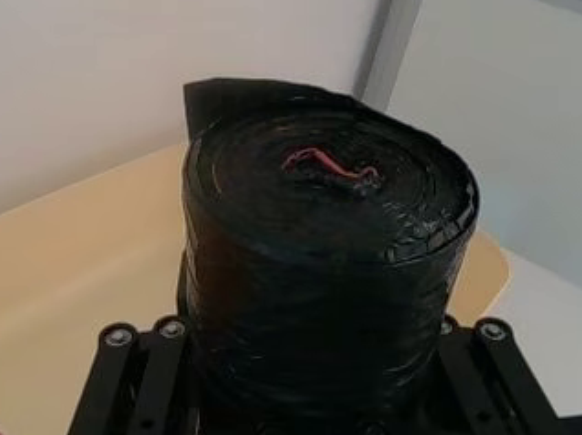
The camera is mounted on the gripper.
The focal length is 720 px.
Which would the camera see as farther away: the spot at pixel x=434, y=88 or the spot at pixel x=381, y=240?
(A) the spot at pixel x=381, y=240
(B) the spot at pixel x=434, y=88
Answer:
B
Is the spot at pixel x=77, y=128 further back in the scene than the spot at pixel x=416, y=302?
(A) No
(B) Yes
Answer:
B
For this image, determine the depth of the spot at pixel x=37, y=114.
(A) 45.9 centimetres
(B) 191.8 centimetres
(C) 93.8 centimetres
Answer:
A
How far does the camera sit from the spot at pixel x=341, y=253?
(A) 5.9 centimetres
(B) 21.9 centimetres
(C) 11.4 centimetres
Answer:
C
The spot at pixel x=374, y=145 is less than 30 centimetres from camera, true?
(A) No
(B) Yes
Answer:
B
